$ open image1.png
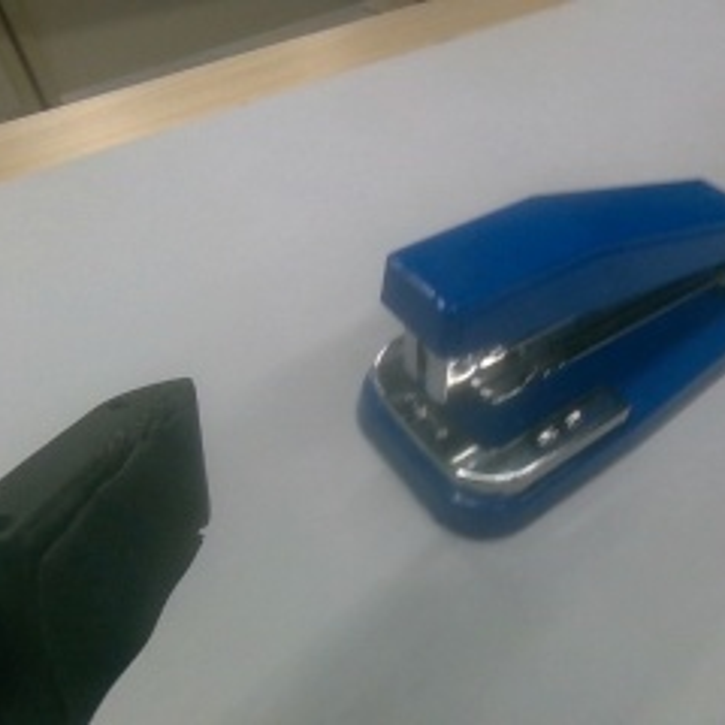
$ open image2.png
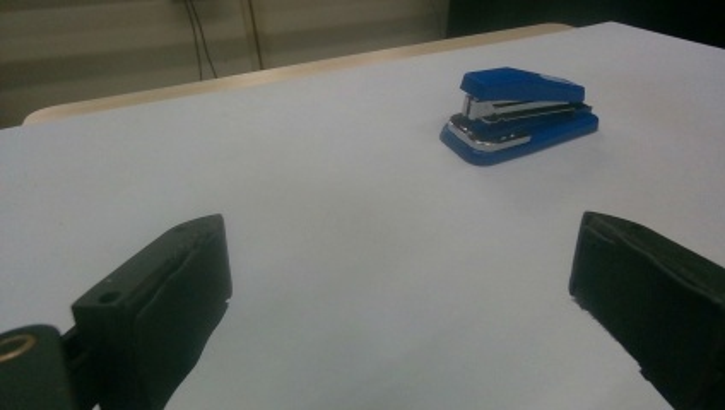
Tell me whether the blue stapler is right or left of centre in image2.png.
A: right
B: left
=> A
